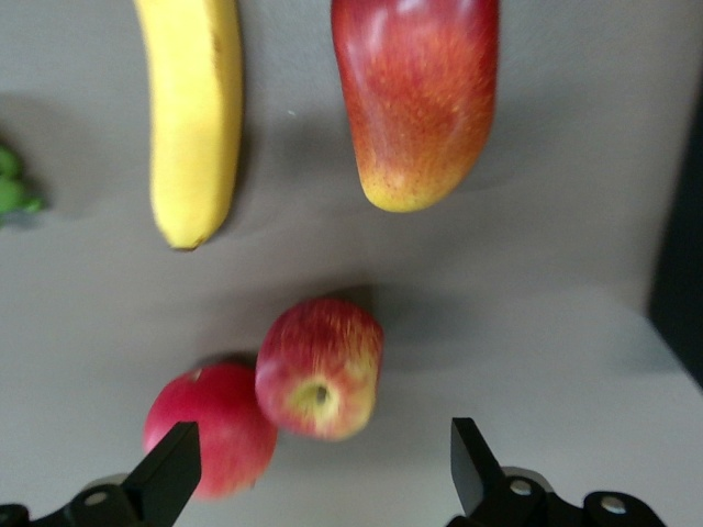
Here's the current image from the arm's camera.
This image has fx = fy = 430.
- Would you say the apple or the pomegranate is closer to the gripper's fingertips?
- the apple
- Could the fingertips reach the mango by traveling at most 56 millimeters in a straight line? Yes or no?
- no
